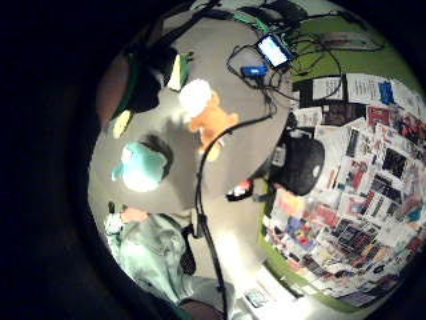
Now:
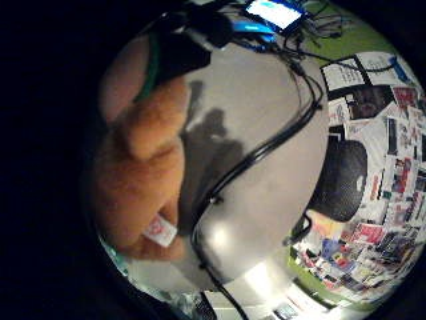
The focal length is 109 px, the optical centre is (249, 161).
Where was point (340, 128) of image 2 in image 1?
[311, 129]
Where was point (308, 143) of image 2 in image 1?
[267, 129]
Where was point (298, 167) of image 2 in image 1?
[260, 139]
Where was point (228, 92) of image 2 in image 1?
[237, 103]
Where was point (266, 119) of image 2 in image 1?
[249, 116]
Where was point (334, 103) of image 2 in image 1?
[314, 109]
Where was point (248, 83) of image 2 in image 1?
[245, 100]
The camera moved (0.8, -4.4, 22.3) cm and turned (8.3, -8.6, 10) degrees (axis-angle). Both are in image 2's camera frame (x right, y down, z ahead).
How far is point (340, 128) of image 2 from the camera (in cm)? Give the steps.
Same point in image 1: (311, 129)
Lens distortion: too large to triangulate
Depth by eye ≈ 54.3 cm
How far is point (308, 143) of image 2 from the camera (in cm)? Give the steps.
Same point in image 1: (267, 129)
Lens distortion: too large to triangulate
Depth by eye ≈ 17.1 cm
